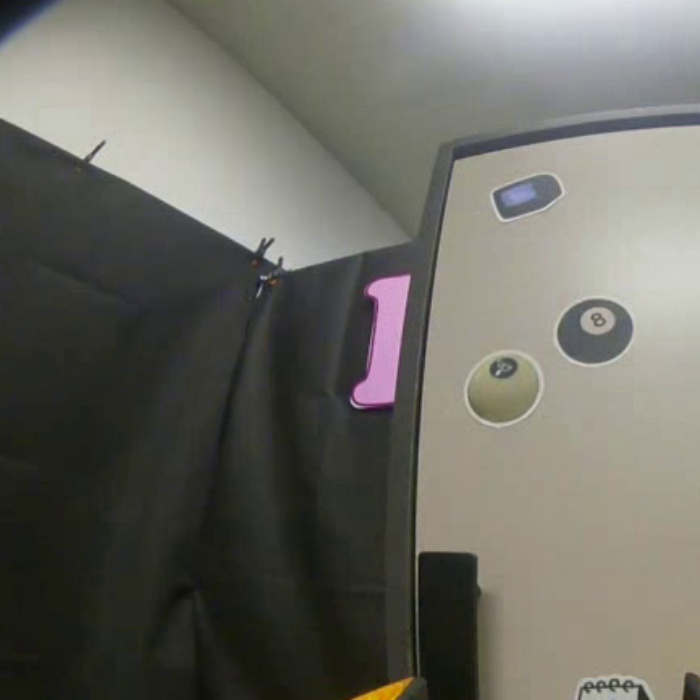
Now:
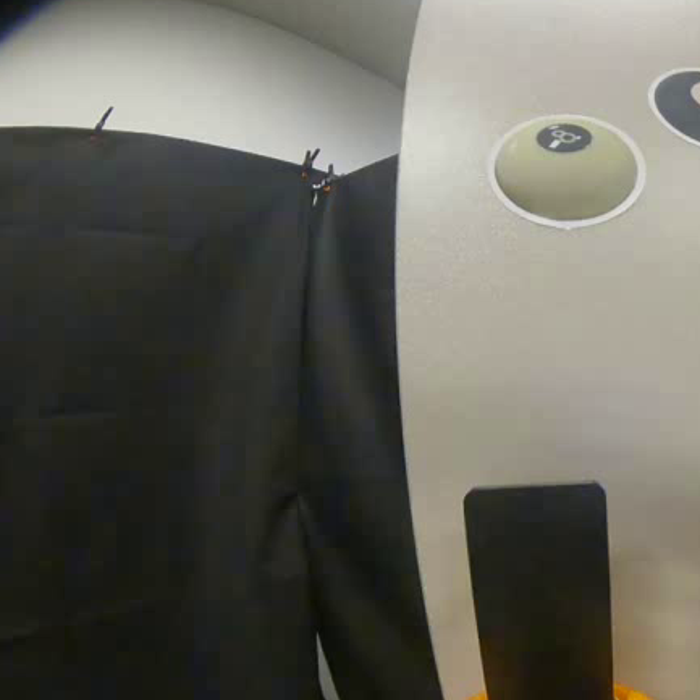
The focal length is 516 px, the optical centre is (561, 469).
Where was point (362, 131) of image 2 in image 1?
[313, 236]
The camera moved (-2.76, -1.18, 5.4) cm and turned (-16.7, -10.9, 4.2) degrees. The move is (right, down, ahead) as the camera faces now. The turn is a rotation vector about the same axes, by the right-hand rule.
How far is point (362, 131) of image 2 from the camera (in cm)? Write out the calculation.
Match in image 1: (313, 236)
Lens distortion: too large to triangulate
Depth by eye ≈ 171.7 cm
